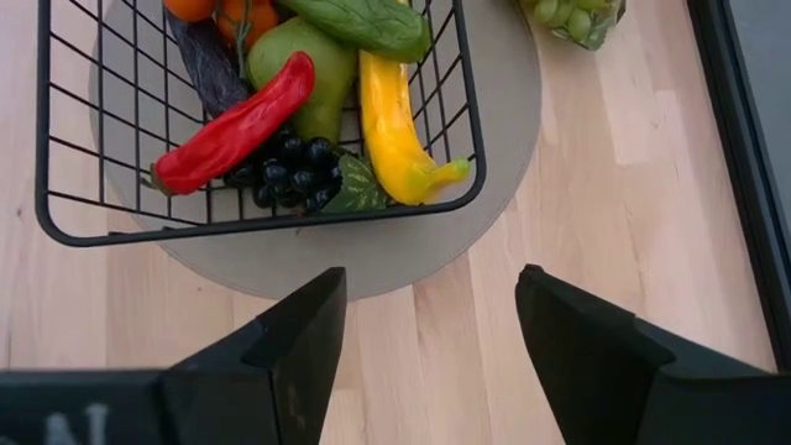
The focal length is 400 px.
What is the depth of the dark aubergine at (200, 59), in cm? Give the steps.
Actual span ~ 3.5 cm
Edge pixels: (184, 66), (228, 48)
Span in the image = sqrt((228 - 184)**2 + (66 - 48)**2) = 48 px
Depth = focal length * actual span / span in the image = 400 * 3.5 / 48 = 29.2 cm
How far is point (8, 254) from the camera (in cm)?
30.3
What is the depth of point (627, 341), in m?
0.065
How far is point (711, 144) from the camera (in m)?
0.366
